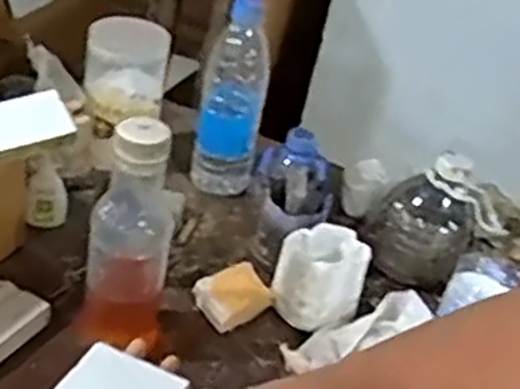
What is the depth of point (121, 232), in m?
0.663
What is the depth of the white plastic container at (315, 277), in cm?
79.3
